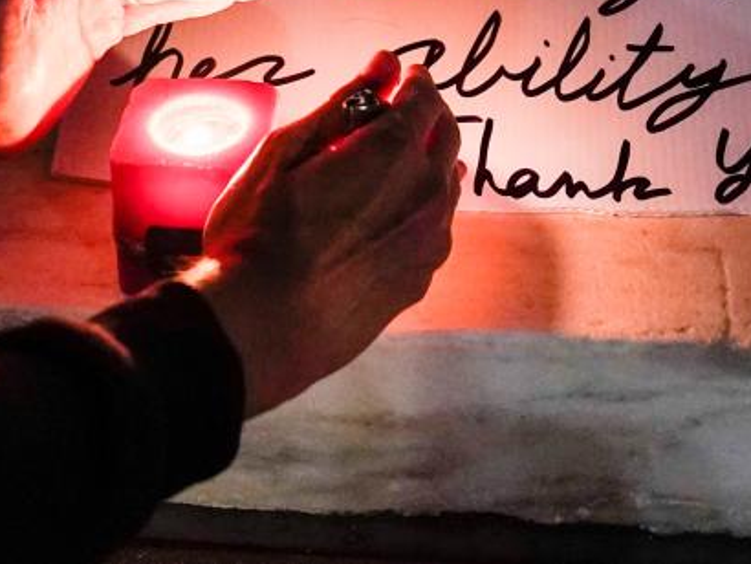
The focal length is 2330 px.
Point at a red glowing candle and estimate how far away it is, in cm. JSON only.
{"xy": [178, 167], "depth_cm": 102.9}
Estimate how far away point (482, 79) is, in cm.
117.1
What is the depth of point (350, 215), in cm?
99.3
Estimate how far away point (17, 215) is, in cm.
114.2
